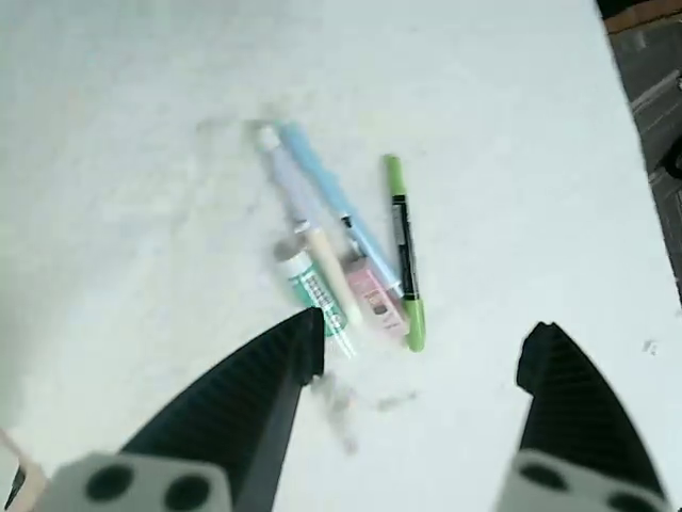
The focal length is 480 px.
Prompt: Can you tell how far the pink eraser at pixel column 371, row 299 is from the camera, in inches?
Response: 13.3

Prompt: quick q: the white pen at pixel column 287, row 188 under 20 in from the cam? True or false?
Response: True.

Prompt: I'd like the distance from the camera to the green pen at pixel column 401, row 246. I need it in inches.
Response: 13.6

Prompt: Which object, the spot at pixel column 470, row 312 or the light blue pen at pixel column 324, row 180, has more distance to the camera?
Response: spot at pixel column 470, row 312

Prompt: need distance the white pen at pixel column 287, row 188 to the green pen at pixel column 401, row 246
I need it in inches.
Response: 3.7

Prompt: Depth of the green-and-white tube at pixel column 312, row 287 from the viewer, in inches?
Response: 12.4

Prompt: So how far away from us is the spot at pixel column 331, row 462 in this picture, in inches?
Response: 13.4

